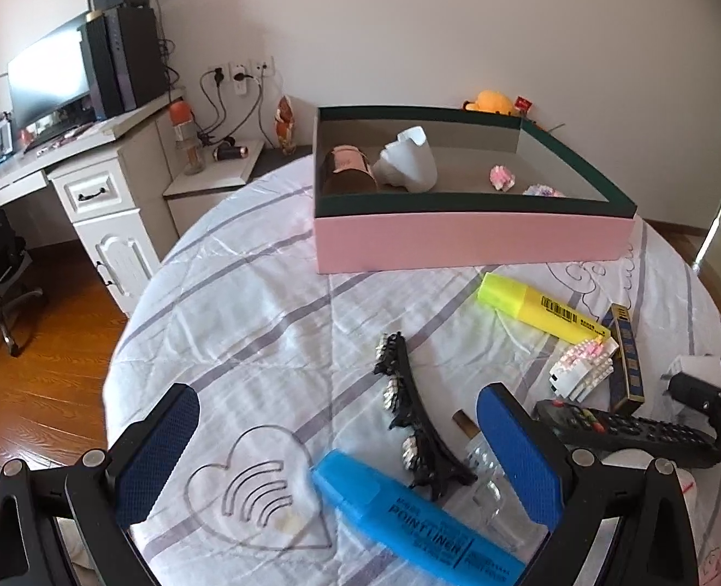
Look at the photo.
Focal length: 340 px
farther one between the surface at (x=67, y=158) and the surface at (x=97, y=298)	the surface at (x=97, y=298)
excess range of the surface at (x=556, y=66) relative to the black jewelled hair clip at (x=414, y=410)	89.3 centimetres
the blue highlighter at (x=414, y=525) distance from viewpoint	10.8 centimetres
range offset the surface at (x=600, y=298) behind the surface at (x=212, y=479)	8.9 centimetres
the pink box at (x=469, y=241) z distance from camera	22.6 centimetres
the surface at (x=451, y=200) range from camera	20.7 centimetres
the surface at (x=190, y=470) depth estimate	13.0 centimetres
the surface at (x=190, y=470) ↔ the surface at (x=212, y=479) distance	1.2 centimetres
